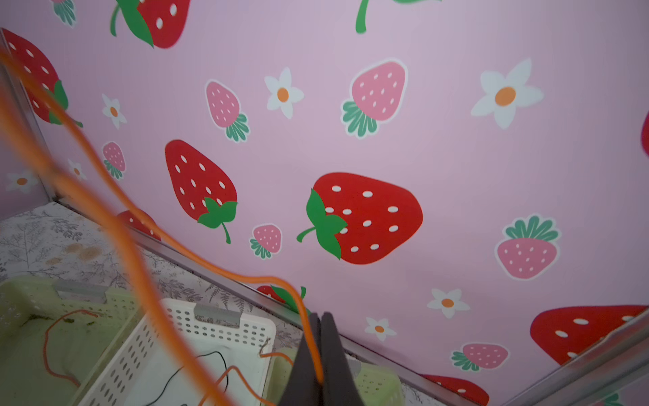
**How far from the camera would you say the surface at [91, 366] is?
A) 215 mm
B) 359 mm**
B)

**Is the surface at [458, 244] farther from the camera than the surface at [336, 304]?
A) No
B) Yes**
A)

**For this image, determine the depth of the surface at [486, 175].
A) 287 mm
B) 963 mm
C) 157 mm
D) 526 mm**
A)

